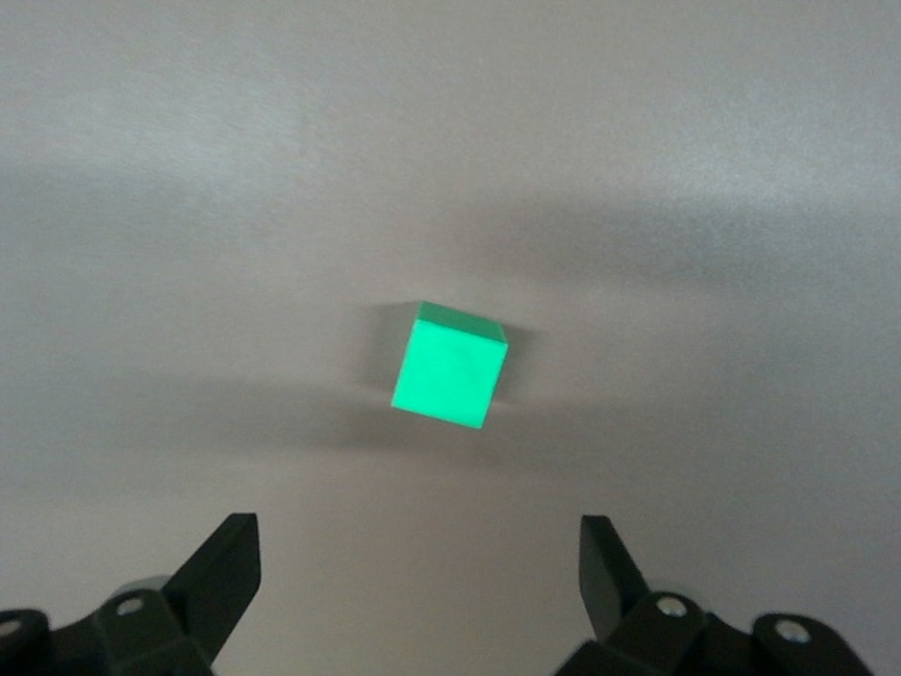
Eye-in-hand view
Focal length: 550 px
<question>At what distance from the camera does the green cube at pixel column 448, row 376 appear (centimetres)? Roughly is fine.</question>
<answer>21 cm.</answer>
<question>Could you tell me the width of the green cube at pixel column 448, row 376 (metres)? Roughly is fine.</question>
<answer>0.04 m.</answer>
